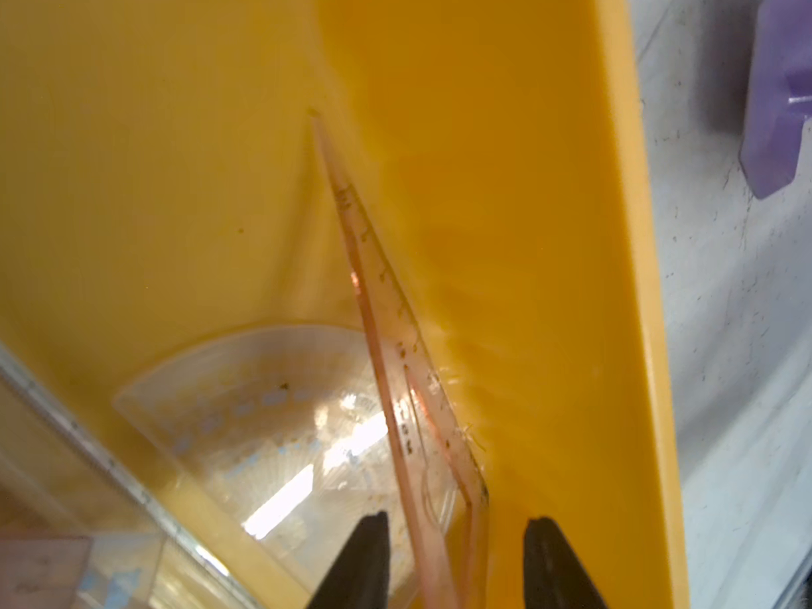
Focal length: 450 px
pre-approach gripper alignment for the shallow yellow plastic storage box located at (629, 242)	right 2cm, up 6cm
